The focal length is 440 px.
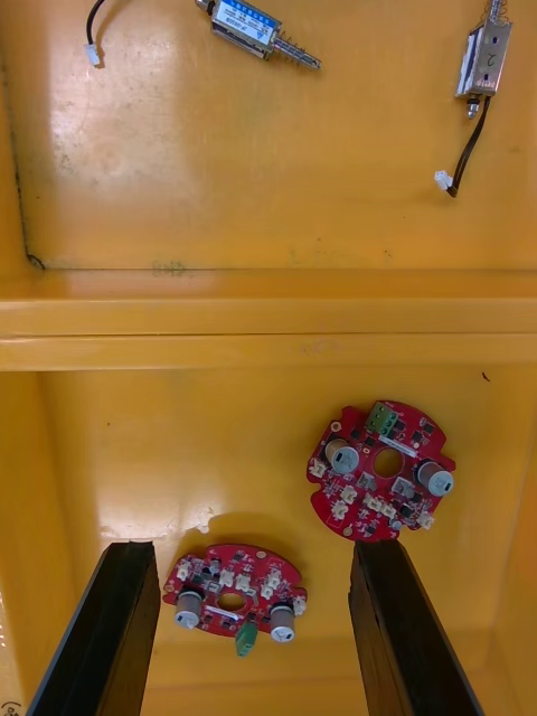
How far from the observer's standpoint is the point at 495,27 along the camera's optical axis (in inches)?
7.79

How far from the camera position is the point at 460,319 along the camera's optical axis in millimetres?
186

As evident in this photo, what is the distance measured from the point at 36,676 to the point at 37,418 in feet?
0.503

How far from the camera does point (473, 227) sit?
24.0 centimetres

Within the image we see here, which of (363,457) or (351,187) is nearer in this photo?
(351,187)

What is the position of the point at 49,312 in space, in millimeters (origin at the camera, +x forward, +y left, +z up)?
(176, 84, 14)

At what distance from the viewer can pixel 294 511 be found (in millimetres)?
284

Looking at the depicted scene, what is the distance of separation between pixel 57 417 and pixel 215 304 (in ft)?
0.460

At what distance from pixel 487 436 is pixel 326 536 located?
12.2 centimetres

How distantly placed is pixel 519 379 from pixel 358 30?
0.214 m

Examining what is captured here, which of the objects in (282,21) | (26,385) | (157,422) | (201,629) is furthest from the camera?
(201,629)

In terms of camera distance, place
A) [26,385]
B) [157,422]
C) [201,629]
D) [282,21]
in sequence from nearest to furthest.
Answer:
[282,21] → [26,385] → [157,422] → [201,629]

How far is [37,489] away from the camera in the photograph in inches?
9.76

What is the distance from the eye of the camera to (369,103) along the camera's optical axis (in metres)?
0.219

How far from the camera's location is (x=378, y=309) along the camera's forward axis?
0.183m

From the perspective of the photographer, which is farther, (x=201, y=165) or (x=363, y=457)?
(x=363, y=457)

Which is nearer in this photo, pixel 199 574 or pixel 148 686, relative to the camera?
pixel 199 574

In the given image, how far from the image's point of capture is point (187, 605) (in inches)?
11.09

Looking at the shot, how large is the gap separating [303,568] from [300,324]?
19.6cm

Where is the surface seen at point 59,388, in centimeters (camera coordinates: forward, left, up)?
(25.2, 11.4, -2.4)

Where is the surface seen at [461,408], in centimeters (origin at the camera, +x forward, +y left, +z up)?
(27.1, -12.6, -3.8)

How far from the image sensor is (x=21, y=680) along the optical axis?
0.792ft

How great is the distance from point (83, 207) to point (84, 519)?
19.1 centimetres
